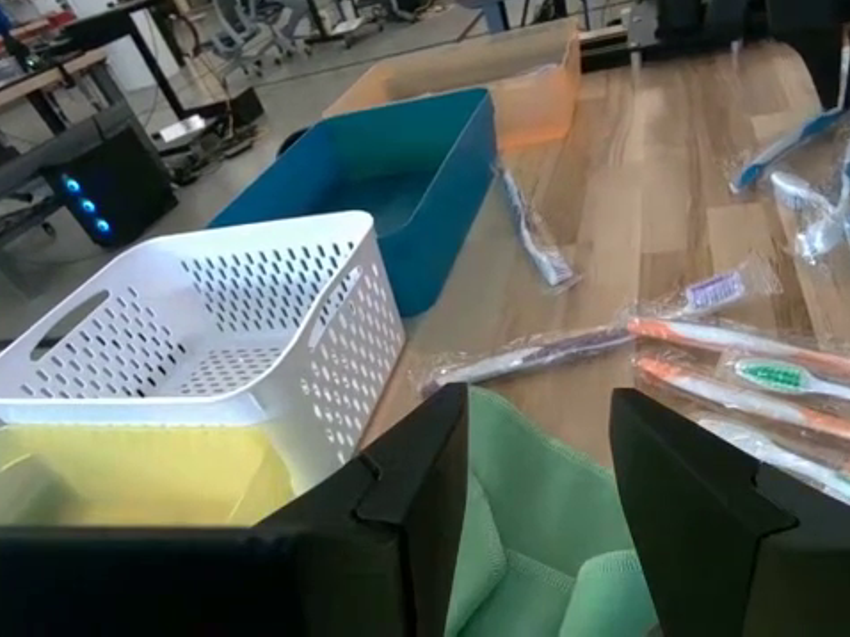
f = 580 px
Measured left/right from the fingertips, the yellow bin at column 41, row 475 sits 24.4 cm left.
Laterally, the green cloth at column 550, row 582 lies away from the gripper tips by 1.3 cm right.
Looking through the wrist camera, the vertical separation between the gripper's forward line and the yellow bin at column 41, row 475 is 12.1 cm down.
In the wrist camera image, the vertical offset of the green cloth at column 550, row 582 from the gripper's pointing line is 11.4 cm down.
Measured sideways from the fingers, the position of the white basket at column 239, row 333 is 19.2 cm left.
